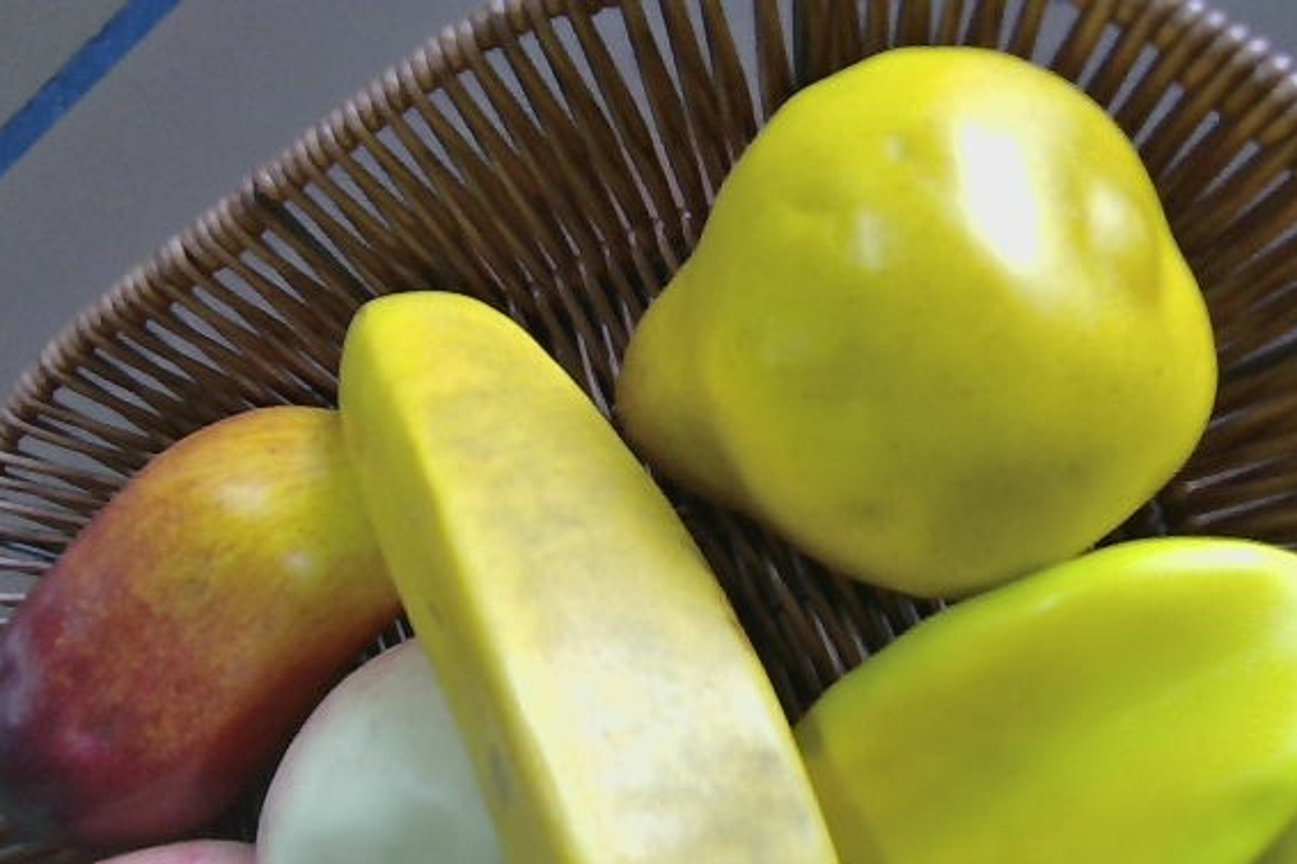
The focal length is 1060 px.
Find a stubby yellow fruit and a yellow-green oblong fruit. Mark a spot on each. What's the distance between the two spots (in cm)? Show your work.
Stubby yellow fruit: at (929, 354), depth ≈ 12.7 cm
Yellow-green oblong fruit: at (1059, 768), depth ≈ 13.4 cm
Offset in the image plane ≈ 5.5 cm
Depth offset = 13.4 - 12.7 = 0.7 cm
Total distance = √(offset in the image plane² + depth offset²) = √(5.5² + 0.7²) = 5.5 cm
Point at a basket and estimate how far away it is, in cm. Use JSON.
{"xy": [530, 166], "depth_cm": 20.0}
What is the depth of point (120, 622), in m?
0.20
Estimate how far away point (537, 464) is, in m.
0.14
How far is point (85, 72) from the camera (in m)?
0.27
